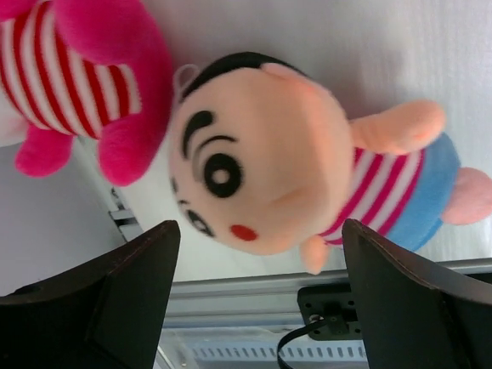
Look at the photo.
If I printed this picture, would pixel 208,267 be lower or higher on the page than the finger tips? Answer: In the picture, pixel 208,267 appears lower than the finger tips.
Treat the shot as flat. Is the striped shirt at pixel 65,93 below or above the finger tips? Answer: In the shot, the striped shirt at pixel 65,93 is above the finger tips.
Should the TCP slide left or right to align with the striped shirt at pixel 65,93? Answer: Left, as far as I can tell.
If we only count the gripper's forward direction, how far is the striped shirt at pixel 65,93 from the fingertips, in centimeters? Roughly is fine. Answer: I'd say 7 centimeters.
